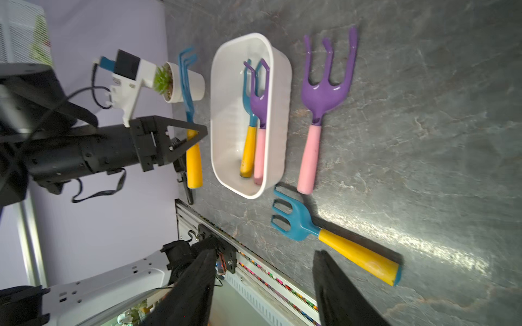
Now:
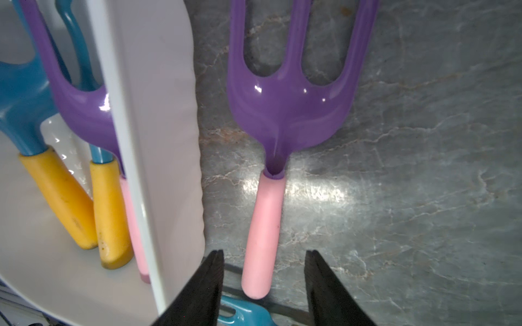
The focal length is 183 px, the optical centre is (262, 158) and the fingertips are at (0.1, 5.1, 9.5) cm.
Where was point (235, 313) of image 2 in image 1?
[291, 207]
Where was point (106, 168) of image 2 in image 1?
[253, 128]
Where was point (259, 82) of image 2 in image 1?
[312, 87]
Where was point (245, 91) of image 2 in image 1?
[307, 91]
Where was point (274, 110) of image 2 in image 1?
[316, 97]
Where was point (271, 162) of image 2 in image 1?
[314, 118]
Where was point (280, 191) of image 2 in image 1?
[317, 132]
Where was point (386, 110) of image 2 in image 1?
[365, 93]
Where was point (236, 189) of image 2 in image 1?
[301, 139]
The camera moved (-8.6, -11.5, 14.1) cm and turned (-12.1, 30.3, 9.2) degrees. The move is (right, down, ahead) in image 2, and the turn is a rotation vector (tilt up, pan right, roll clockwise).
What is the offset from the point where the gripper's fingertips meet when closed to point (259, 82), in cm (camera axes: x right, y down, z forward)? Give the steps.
In image 1: (312, 87)
Lens distortion: small
Corrected for the turn = (312, 87) rotated by (12.1, -30.3, -9.2) degrees = (196, 36)
Parallax in x = 196 - 259 = -63 px
Pixels from centre = 196 - 262 = -66 px
Depth = (focal length * move right - pixels from centre * move ahead) / parallax = (183 * (-8.6) - (-66) * 14.1) / (-63) = (-1573.8 - (-930.6)) / (-63) = -643.2 / (-63) = 10.2 cm
Right of the camera ~ -0.2 cm
Down from the camera ~ -3.9 cm
Offset = (right, down, depth) - fingertips = (-0.2, -3.9, 10.2) - (0.1, 5.1, 9.5) = (-0.3, -9.0, 0.7) cm
Would the fingertips close on that exact spot? no
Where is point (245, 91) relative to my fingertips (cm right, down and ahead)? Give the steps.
In image 1: (307, 91)
Lens distortion: small
Corrected for the turn = (307, 91) rotated by (12.1, -30.3, -9.2) degrees = (191, 40)
Parallax in x = 191 - 245 = -54 px
Pixels from centre = 191 - 262 = -71 px
Depth = (focal length * move right - pixels from centre * move ahead) / parallax = (183 * (-8.6) - (-71) * 14.1) / (-54) = (-1573.8 - (-1001.1)) / (-54) = -572.7 / (-54) = 10.6 cm
Right of the camera ~ -1.0 cm
Down from the camera ~ -3.6 cm
Offset = (right, down, depth) - fingertips = (-1.0, -3.6, 10.6) - (0.1, 5.1, 9.5) = (-1.1, -8.7, 1.1) cm
Would the fingertips close on that exact spot? no
